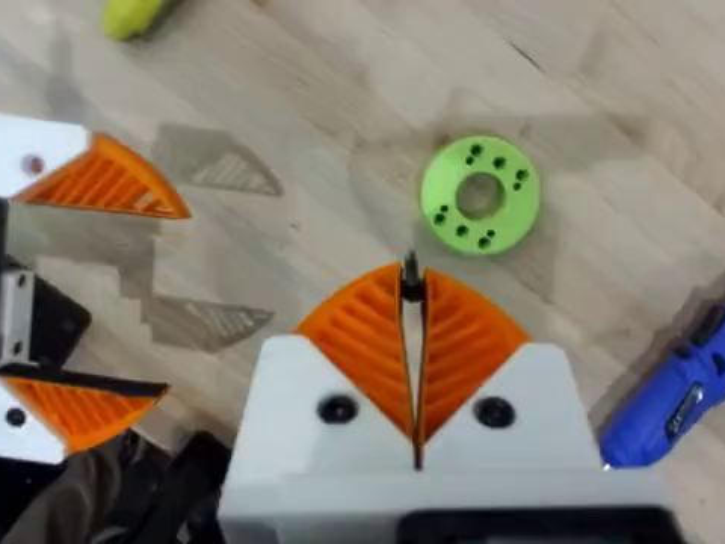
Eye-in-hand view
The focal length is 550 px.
Out of the surface at (68, 327) and the surface at (376, 41), which is closer in? -> the surface at (376, 41)
Out of the surface at (100, 124) and the surface at (142, 395), which is closer in? -> the surface at (142, 395)
I'd like the distance from the camera to the surface at (721, 445). -> Depth: 0.451 m.
Estimate how far the surface at (287, 221) lies from the blue screwdriver @ (710, 370) in the physical scene. -> approx 0.343 m
How much is the distance from the surface at (721, 445) to the surface at (142, 395)? -> Approximately 0.453 m.
camera to the blue screwdriver @ (710, 370) distance pls -> I'd estimate 0.396 m.
how far away is the surface at (669, 402) from the camera in this shot -> That's 0.408 m.
Please tell me the depth of the surface at (287, 221) as seen from the camera. -> Around 0.447 m.
